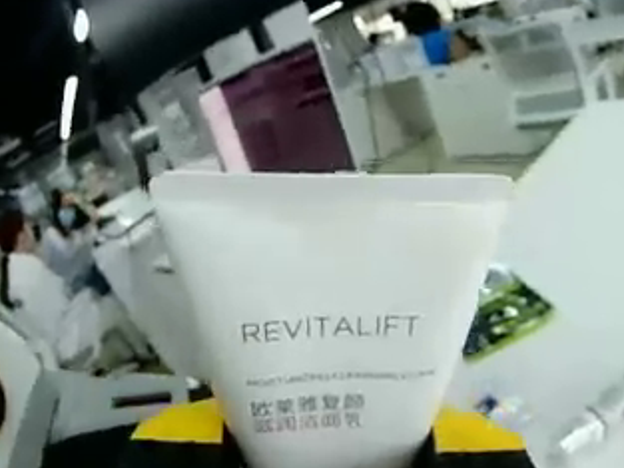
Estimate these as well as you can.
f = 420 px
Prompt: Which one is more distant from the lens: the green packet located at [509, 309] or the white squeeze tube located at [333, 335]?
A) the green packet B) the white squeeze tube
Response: A) the green packet

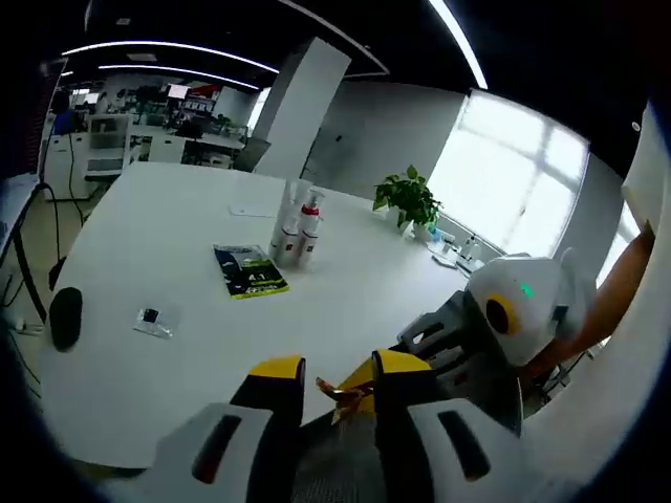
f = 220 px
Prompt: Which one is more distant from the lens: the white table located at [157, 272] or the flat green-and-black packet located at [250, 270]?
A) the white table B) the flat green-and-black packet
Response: B) the flat green-and-black packet

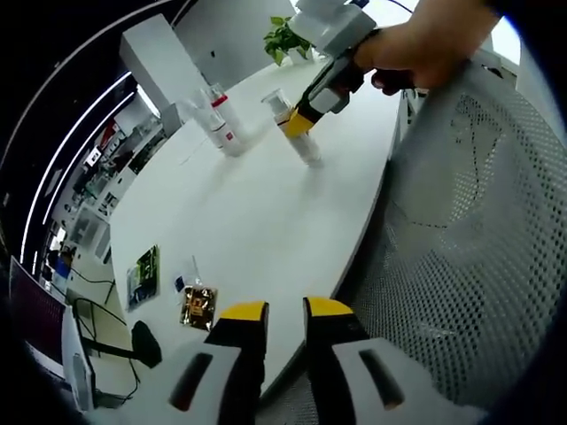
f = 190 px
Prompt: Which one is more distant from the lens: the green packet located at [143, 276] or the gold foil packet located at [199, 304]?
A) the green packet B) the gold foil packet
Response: A) the green packet

